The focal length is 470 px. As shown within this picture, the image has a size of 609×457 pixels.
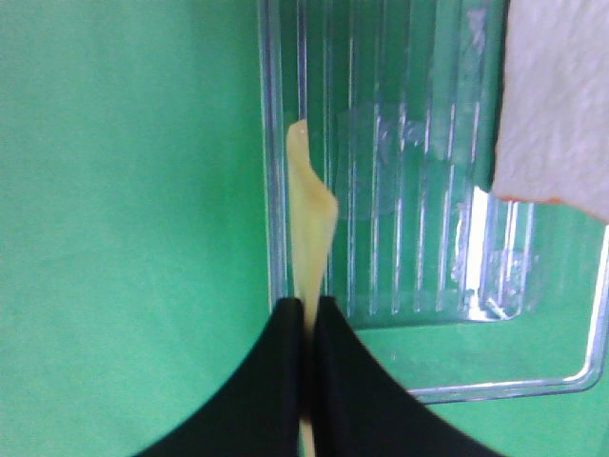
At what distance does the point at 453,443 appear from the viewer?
61 millimetres

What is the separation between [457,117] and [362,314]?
0.335ft

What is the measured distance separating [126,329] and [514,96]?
0.198 meters

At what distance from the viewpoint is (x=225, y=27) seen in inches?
7.45

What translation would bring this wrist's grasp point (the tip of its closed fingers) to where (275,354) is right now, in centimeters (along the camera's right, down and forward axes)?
(-0.5, -0.4, -3.2)

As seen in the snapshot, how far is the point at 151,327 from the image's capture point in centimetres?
21.9

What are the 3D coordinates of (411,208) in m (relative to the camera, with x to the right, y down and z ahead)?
(0.050, 0.000, 0.217)

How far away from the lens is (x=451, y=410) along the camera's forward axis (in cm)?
24.8

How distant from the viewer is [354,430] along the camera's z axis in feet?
0.212

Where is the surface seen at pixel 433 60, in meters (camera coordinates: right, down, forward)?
(0.055, -0.062, 0.201)

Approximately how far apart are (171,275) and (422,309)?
12.2cm

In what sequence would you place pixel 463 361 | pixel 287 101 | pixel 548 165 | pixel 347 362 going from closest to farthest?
pixel 347 362, pixel 548 165, pixel 287 101, pixel 463 361

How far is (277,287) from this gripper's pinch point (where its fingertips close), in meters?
0.099

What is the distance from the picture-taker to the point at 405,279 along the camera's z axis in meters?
0.227

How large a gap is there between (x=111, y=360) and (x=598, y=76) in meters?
0.227

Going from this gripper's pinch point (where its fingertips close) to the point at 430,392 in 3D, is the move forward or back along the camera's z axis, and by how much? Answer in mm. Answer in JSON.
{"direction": "forward", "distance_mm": 69}

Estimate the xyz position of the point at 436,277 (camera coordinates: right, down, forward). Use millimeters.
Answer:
(65, 34, 228)

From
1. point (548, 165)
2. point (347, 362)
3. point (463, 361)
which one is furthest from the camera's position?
point (463, 361)

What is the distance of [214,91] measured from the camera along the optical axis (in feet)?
0.641

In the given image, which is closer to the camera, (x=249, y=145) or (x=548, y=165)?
(x=548, y=165)

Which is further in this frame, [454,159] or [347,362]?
[454,159]

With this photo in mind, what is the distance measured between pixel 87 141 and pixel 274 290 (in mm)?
104

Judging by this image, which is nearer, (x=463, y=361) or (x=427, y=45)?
(x=427, y=45)

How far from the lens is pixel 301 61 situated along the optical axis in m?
0.196

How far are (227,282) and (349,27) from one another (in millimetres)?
124

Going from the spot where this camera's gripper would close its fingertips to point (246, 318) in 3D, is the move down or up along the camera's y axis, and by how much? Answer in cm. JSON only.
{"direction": "down", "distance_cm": 2.1}

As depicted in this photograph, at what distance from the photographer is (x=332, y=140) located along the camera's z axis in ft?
0.673
